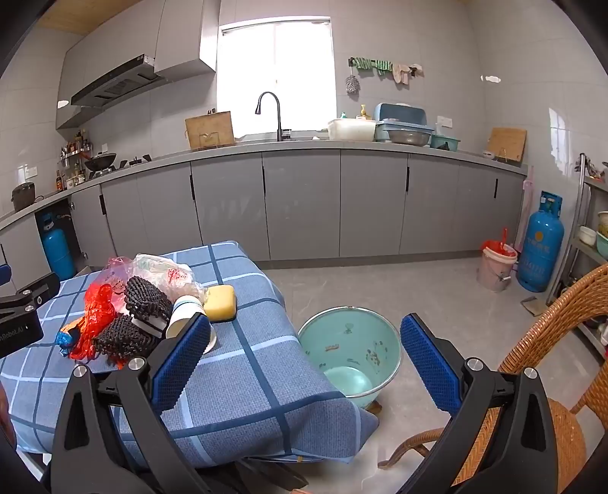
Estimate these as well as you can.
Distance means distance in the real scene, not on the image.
The distance of the spot at pixel (448, 74) from the spot at pixel (273, 369) is about 244 cm.
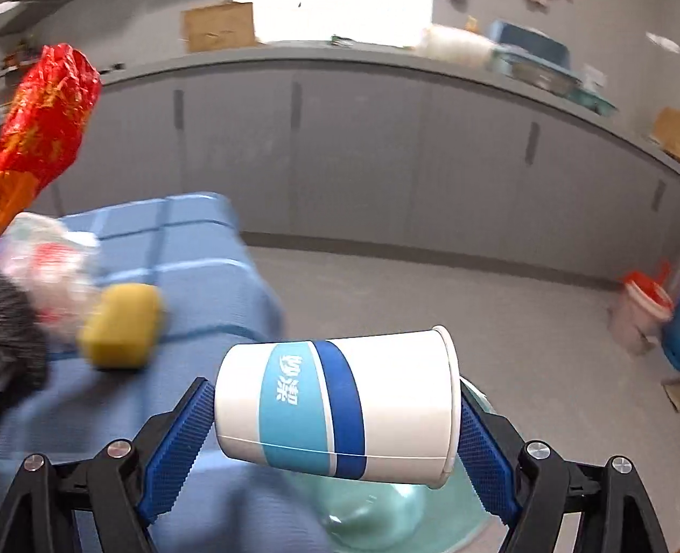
The distance of the spot at pixel (577, 210) from the spot at pixel (153, 106) is about 168 cm.
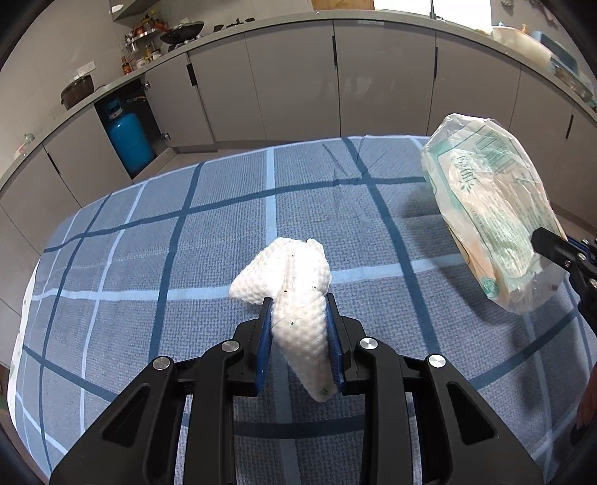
The distance of the spot at pixel (434, 174) from the spot at pixel (205, 341) is about 20 cm.
